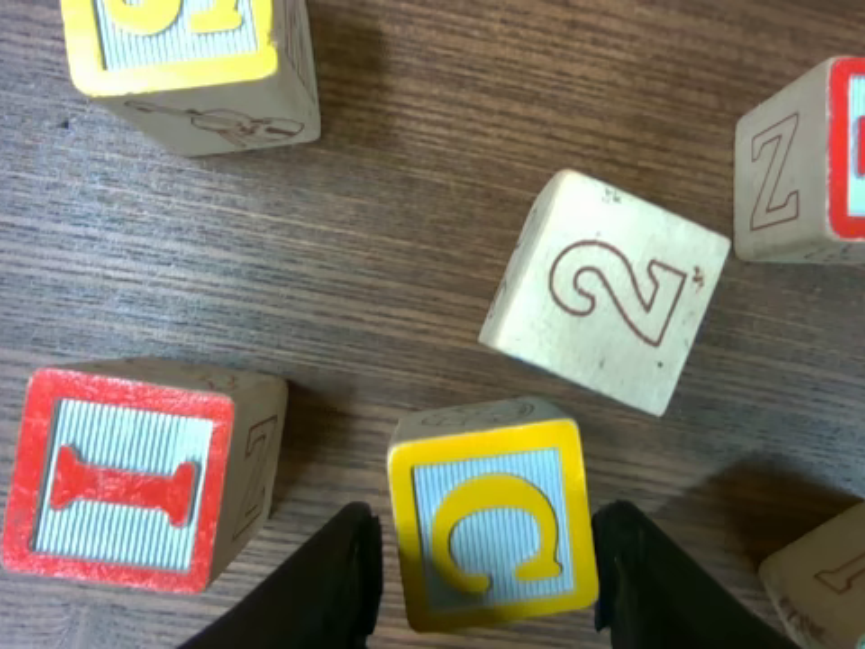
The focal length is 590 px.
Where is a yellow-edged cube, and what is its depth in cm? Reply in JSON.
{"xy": [487, 475], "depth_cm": 8.8}
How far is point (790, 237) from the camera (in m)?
0.104
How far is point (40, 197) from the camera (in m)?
0.114
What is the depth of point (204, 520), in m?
0.086
